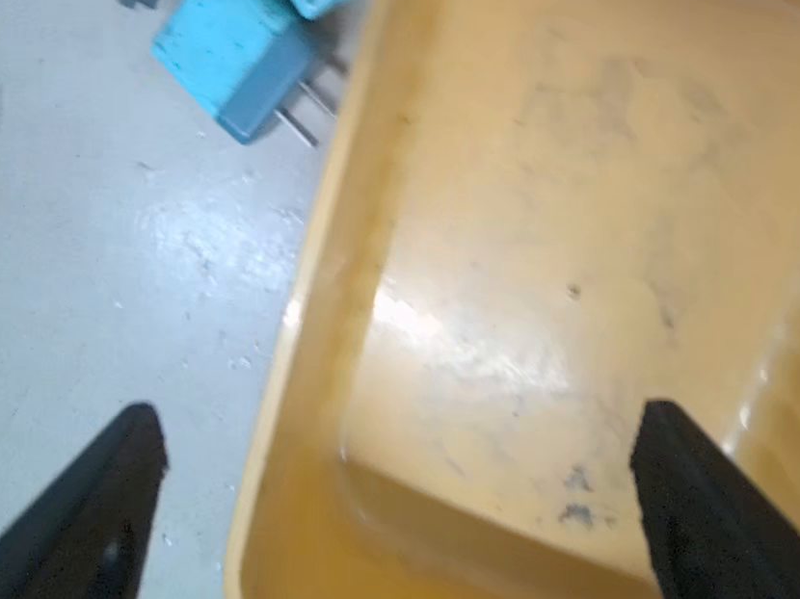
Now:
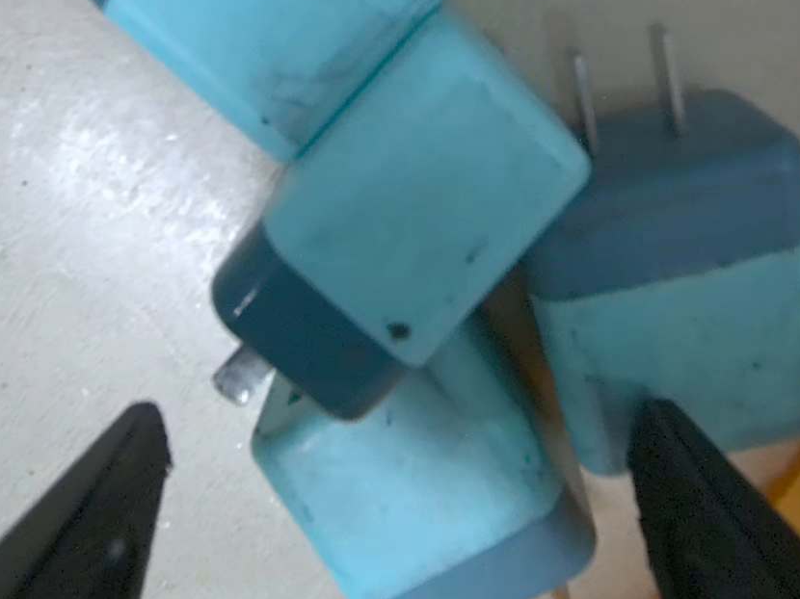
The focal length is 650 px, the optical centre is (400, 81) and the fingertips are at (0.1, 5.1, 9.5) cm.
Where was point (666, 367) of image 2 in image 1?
out of view
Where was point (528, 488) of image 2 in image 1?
[272, 20]
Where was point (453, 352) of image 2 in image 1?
out of view
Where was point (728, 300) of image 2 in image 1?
out of view
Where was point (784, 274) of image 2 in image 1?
out of view
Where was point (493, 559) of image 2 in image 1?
[267, 62]
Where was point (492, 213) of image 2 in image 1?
out of view
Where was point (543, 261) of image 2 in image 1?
out of view
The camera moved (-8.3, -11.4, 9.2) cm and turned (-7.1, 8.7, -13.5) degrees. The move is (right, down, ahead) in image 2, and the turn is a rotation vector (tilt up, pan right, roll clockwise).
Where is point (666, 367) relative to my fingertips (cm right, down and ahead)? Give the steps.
In image 1: out of view, so can't triangulate
Depth ~ 9.4 cm
Right of the camera ~ 3.9 cm
Down from the camera ~ 3.9 cm
From the fingertips = (right, down, depth) - fingertips = (3.9, 3.9, 9.4) - (0.1, 5.1, 9.5) = (3.8, -1.2, -0.1) cm
Would the fingertips close on that exact spot? maybe
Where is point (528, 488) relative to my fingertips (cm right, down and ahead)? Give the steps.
In image 1: (272, 20)
Lens distortion: small
Corrected for the turn = (272, 20) rotated by (7.1, -8.7, 13.5) degrees = (191, -109)
Disparity in y = -109 - 488 = -597 px
Pixels from centre = -109 - 81 = -190 px
Depth = (focal length * move down - pixels from centre * move ahead) / disparity = (650 * (-11.4) - (-190) * 9.2) / (-597) = (-7410 - (-1748)) / (-597) = -5662 / (-597) = 9.5 cm
Right of the camera ~ 1.9 cm
Down from the camera ~ 5.5 cm
From the fingertips = (right, down, depth) - fingertips = (1.9, 5.5, 9.5) - (0.1, 5.1, 9.5) = (1.8, 0.4, 0.0) cm
Would the fingertips close on that exact spot? yes
